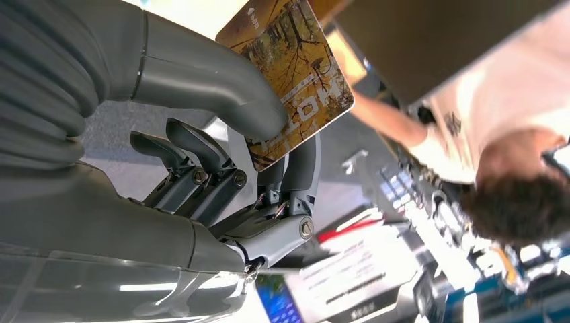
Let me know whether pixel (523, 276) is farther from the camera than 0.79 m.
yes
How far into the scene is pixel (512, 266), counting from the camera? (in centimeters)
Maybe 178.0 cm.
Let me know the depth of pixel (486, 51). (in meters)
0.268 m or so.
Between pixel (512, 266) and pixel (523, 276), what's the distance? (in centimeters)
It comes to 7.6 cm.
